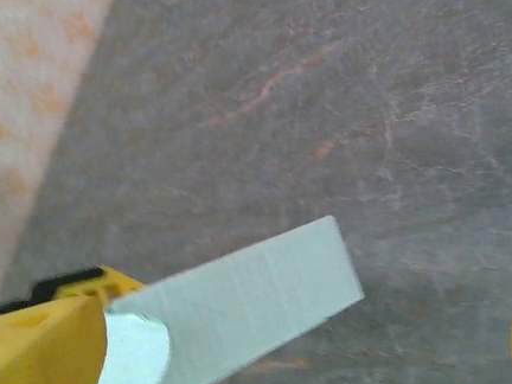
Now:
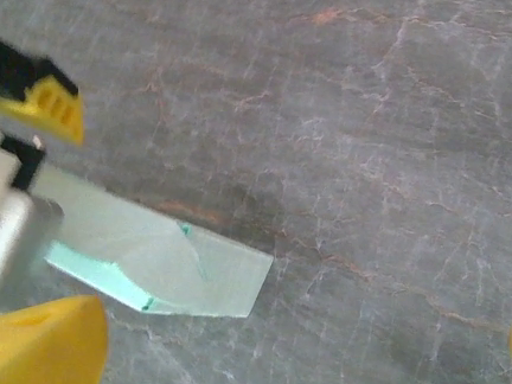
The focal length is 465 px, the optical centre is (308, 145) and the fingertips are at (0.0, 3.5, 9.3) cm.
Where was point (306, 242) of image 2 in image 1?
[387, 351]
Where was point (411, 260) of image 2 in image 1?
[484, 329]
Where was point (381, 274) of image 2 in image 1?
[463, 354]
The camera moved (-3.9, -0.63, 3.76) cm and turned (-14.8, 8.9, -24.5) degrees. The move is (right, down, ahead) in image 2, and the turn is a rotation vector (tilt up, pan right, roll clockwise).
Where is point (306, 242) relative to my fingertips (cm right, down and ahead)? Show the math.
In image 1: (387, 351)
Lens distortion: small
Without the rotation = (387, 351) rotated by (14.8, -8.9, 24.5) degrees = (252, 220)
Disparity in x = 252 - 306 = -54 px
Pixels from centre = 252 - 308 = -56 px
Depth = (focal length * move right - pixels from centre * move ahead) / disparity = (465 * (-3.9) - (-56) * 3.76) / (-54) = (-1813.5 - (-210.56)) / (-54) = -1602.94 / (-54) = 29.7 cm
Right of the camera = (x - centre x) * depth / focal length = (306 - 308) * 29.7 / 465 = -0.1 cm
Down from the camera = (y - centre y) * depth / focal length = (242 - 145) * 29.7 / 465 = 6.2 cm
From the fingertips = (right, down, depth) - fingertips = (-0.1, 6.2, 29.7) - (0.0, 3.5, 9.3) = (-0.1, 2.7, 20.4) cm
Between the fingers? no
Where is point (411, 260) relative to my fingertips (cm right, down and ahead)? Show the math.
In image 1: (484, 329)
Lens distortion: small
Without the rotation = (484, 329) rotated by (14.8, -8.9, 24.5) degrees = (340, 235)
Disparity in x = 340 - 411 = -71 px
Pixels from centre = 340 - 308 = 32 px
Depth = (focal length * move right - pixels from centre * move ahead) / disparity = (465 * (-3.9) - 32 * 3.76) / (-71) = (-1813.5 - 120.32) / (-71) = -1933.82 / (-71) = 27.2 cm
Right of the camera = (x - centre x) * depth / focal length = (411 - 308) * 27.2 / 465 = 6.0 cm
Down from the camera = (y - centre y) * depth / focal length = (260 - 145) * 27.2 / 465 = 6.7 cm
From the fingertips = (right, down, depth) - fingertips = (6.0, 6.7, 27.2) - (0.0, 3.5, 9.3) = (6.0, 3.2, 17.9) cm
Between the fingers? no
